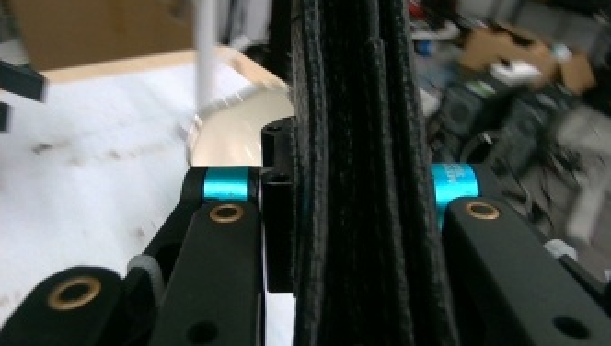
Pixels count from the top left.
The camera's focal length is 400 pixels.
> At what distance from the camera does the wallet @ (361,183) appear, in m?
The estimated depth of the wallet @ (361,183) from the camera is 0.070 m.
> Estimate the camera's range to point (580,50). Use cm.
Point (580,50) is at a depth of 236.6 cm.
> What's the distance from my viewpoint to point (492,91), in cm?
Point (492,91) sits 146.6 cm from the camera.
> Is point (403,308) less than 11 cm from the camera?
yes
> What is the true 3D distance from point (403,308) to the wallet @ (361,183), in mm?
Going straight from point (403,308) to the wallet @ (361,183) covers 21 mm.
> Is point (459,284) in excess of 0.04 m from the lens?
yes
